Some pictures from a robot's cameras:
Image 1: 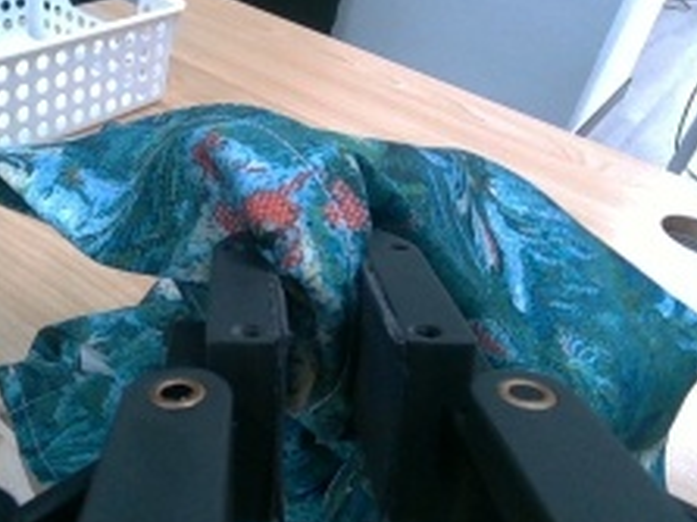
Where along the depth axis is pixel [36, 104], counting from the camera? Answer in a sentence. It's about 385 millimetres away.
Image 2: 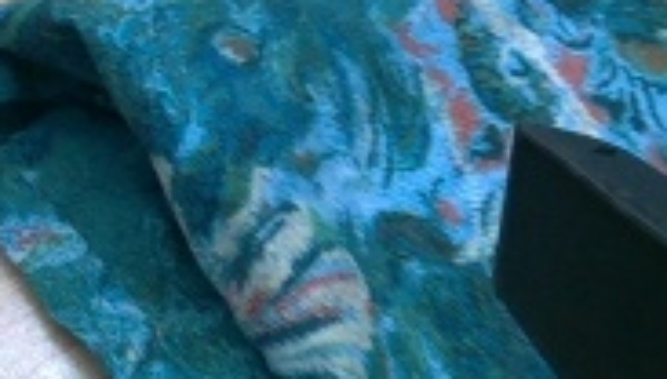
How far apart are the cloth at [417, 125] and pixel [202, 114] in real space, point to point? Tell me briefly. About 63 millimetres, straight-line.
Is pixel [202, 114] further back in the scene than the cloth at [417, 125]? No.
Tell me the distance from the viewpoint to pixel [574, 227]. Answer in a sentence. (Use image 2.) It's roughly 91 millimetres from the lens.
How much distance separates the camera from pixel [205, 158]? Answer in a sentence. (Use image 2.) I'd say 140 millimetres.
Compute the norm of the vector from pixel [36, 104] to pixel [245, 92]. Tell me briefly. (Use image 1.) Looks like 184 millimetres.
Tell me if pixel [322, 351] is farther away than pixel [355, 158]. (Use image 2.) No.
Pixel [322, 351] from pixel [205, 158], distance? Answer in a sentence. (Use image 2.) It's about 39 millimetres.
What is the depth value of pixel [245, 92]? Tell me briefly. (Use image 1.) Roughly 531 millimetres.
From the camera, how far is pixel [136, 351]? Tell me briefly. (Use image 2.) Somewhere near 142 millimetres.
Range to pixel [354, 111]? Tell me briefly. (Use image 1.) Maybe 542 millimetres.
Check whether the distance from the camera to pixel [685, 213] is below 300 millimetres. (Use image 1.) No.
